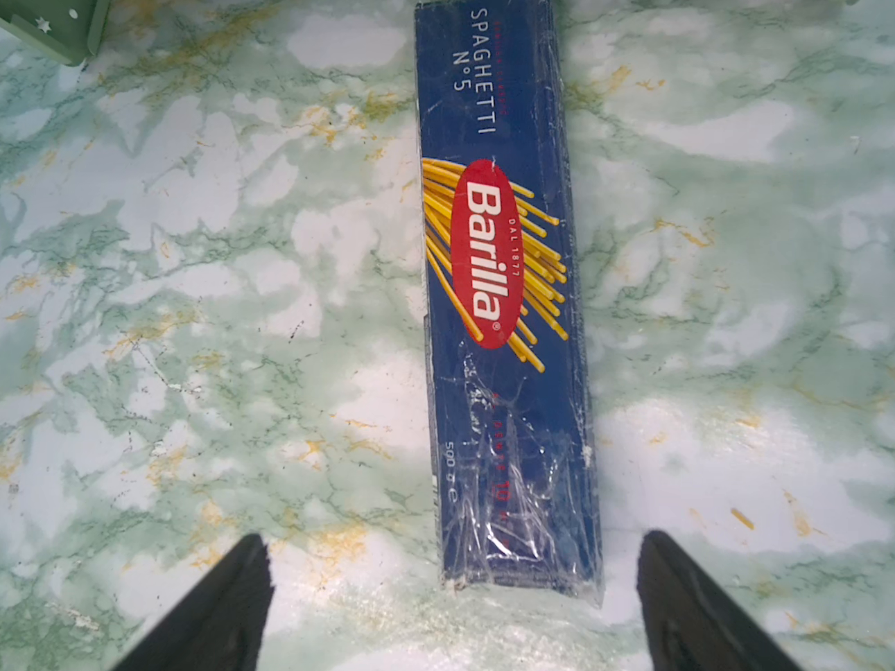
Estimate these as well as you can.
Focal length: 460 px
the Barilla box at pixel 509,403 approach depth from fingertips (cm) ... 9.1
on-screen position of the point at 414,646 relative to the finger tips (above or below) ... below
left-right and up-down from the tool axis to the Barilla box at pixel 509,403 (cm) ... 2.6 right; 3.8 down
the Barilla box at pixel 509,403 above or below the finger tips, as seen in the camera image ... above
